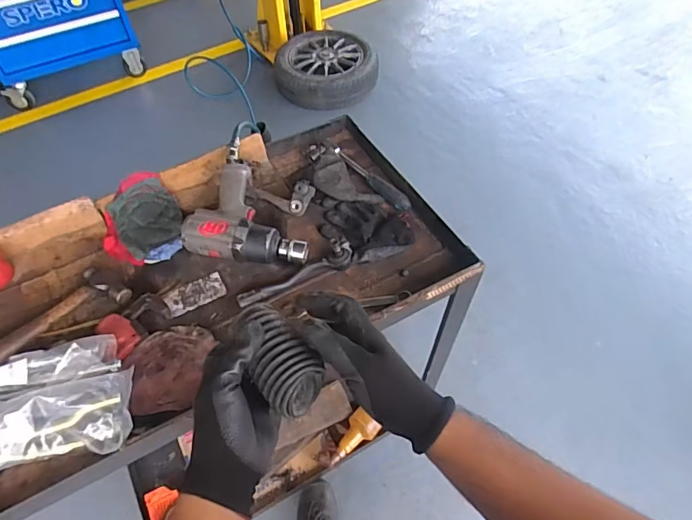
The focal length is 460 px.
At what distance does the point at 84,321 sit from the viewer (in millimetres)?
759

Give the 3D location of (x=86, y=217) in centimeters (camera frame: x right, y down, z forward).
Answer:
(-48.4, -7.9, 86.2)

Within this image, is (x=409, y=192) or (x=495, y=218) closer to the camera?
(x=409, y=192)

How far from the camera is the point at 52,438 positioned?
61.4cm

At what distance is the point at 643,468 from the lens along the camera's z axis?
1.403 metres

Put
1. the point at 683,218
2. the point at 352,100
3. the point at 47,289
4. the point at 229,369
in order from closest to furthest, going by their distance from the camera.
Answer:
the point at 229,369, the point at 47,289, the point at 683,218, the point at 352,100

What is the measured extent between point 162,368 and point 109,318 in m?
0.127

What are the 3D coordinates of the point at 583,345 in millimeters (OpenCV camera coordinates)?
(818, 294, 1591)

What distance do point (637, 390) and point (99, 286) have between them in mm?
1604

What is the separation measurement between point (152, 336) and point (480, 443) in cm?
54.4

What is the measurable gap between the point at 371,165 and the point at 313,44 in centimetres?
206.4

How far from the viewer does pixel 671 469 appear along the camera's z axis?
54.60 inches

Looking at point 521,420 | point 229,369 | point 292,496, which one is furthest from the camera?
point 521,420

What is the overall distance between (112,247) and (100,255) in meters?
0.031

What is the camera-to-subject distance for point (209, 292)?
0.786 m

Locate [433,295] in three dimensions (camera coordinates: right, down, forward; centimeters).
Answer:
(13.5, 5.5, 71.8)

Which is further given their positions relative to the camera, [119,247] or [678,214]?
[678,214]

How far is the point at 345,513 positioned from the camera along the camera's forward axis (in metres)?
1.356

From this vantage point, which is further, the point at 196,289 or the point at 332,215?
the point at 332,215

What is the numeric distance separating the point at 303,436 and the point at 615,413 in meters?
1.001

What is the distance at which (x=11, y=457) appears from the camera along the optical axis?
59.6 centimetres

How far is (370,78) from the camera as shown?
2.496 m

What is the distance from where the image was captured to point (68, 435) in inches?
24.34
